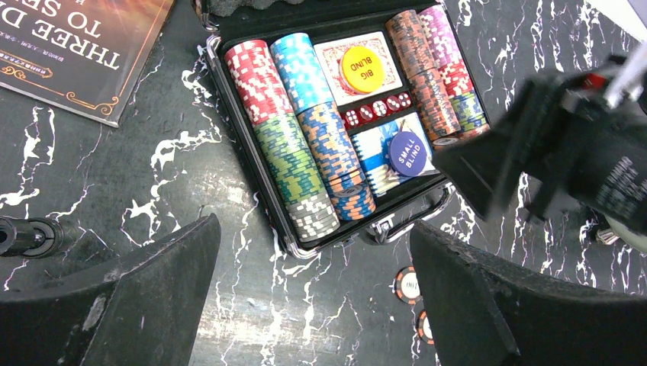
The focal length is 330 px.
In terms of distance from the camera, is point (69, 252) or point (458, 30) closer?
point (69, 252)

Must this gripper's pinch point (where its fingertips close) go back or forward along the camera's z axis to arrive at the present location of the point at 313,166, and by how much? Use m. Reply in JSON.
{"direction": "forward", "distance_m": 0.139}

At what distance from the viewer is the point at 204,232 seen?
130 millimetres

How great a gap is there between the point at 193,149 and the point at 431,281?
23.9 centimetres

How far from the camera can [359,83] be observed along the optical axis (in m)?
0.330

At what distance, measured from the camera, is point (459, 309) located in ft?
0.319

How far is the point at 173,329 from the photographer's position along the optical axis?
0.341 feet

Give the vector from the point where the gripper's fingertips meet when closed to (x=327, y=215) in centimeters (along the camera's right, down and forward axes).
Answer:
(1.1, 0.8, 13.6)

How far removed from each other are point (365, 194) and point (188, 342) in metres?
0.216

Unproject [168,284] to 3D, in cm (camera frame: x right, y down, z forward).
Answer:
(-4.5, 3.0, 9.9)

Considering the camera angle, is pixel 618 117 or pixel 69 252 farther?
pixel 69 252

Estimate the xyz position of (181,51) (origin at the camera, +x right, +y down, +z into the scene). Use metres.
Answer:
(-0.124, -0.122, 0.297)

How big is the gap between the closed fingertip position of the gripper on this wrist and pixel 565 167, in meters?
0.147

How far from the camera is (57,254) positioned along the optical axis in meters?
0.244

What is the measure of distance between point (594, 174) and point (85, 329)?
0.231m

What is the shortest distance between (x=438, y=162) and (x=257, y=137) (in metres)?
0.153

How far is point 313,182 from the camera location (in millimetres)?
283

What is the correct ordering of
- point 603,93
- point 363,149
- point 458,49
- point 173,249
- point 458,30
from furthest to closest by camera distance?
point 458,30 > point 458,49 > point 363,149 > point 603,93 > point 173,249

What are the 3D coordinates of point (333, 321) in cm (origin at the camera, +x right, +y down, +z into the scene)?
(1.6, 13.4, 32.7)

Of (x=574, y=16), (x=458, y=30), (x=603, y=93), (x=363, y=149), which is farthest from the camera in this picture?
(x=574, y=16)

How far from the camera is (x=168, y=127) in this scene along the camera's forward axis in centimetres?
28.5

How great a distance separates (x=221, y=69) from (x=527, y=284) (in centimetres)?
26.7

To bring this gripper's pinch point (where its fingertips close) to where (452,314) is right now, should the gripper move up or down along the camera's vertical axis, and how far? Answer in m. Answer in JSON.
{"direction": "down", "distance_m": 0.023}

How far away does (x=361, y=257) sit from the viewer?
34.8cm

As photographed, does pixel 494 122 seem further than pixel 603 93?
Yes

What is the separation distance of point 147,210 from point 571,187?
0.301 m

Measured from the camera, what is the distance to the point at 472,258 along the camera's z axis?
0.096 meters
